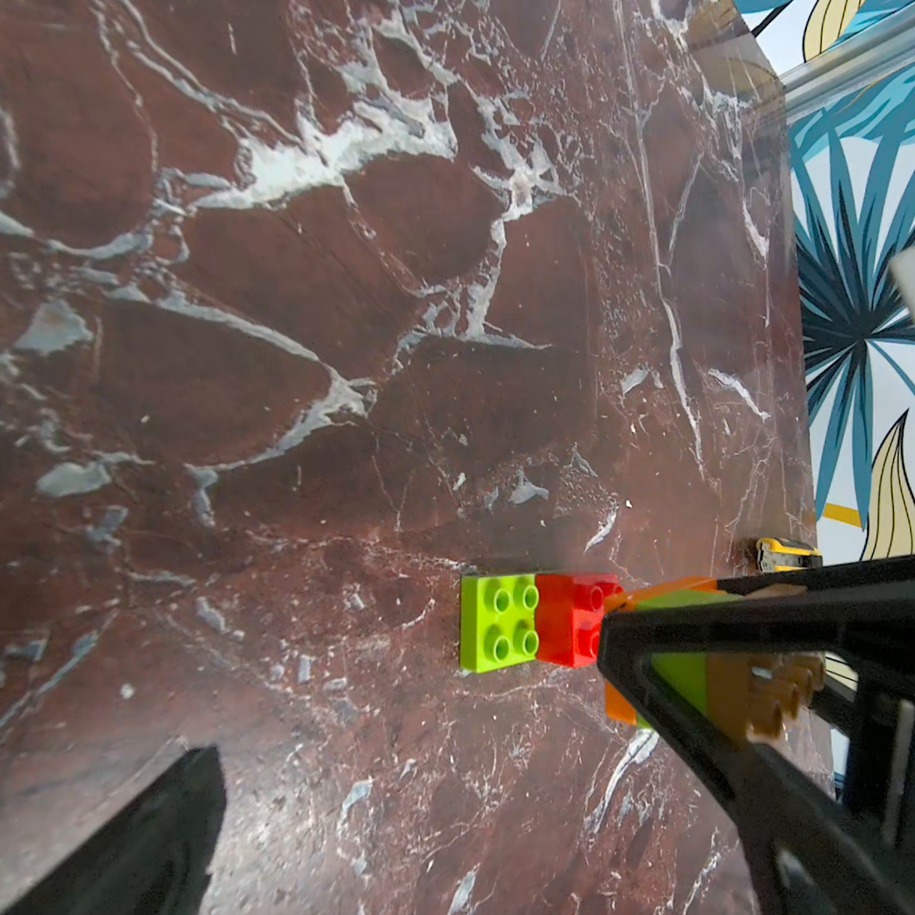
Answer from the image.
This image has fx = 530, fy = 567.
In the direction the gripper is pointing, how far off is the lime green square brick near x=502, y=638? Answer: 8.3 centimeters.
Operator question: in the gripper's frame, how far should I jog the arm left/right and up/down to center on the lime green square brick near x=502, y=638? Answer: Right by 1.0 centimeters, down by 5.0 centimeters.
